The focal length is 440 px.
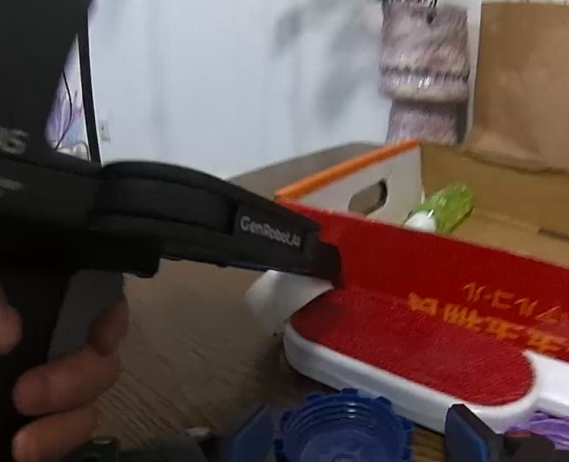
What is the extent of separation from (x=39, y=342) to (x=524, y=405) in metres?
0.183

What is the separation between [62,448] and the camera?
0.383 feet

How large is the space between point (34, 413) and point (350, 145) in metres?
0.695

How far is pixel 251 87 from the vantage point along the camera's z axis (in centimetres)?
97.0

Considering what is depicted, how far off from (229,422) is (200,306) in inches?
4.38

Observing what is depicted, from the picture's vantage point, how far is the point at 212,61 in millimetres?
1035

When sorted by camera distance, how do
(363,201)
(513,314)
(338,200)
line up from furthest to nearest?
1. (363,201)
2. (338,200)
3. (513,314)

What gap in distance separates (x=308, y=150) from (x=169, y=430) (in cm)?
77.7

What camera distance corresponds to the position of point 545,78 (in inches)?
19.12

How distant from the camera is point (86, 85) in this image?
80.3 cm

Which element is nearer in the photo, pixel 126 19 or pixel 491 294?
pixel 491 294

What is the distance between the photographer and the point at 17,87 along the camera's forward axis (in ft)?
0.313

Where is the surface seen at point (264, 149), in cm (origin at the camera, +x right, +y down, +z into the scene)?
(-4.8, -18.7, 100.3)

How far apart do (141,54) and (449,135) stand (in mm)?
1029

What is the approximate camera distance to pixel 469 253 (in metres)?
0.192

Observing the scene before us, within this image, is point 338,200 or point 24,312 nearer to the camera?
point 24,312

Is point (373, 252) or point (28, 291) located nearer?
point (28, 291)

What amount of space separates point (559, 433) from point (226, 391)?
15.9 centimetres

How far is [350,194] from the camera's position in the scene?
327 millimetres

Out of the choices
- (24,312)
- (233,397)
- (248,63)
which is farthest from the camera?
(248,63)

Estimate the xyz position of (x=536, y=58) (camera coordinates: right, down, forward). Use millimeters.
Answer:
(320, -249, 491)

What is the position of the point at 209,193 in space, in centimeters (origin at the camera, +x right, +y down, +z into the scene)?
(-2.0, -1.0, 11.6)

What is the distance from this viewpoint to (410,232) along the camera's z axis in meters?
0.209
